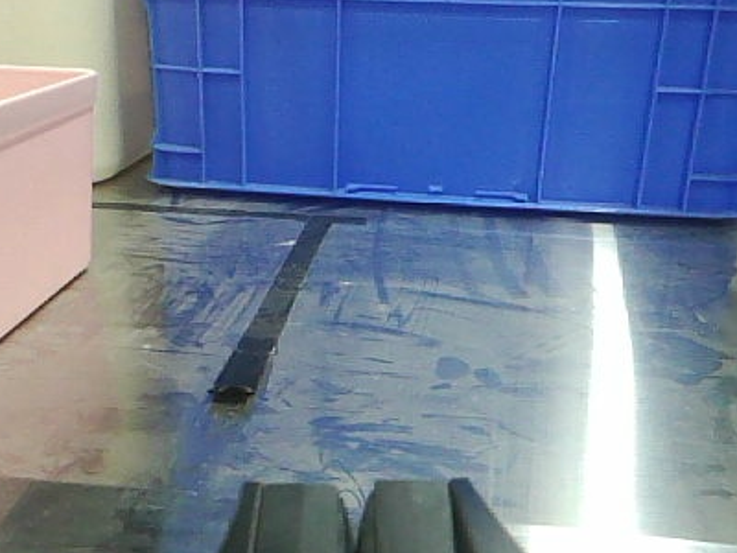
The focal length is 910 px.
Do you think pixel (338, 470) or pixel (179, 93) is closer to the camera?
pixel (338, 470)
How much distance separates the camera from pixel (577, 54)? (in cm)
58.4 cm
please estimate depth for pixel (262, 214)
(in cm)
57.5 cm
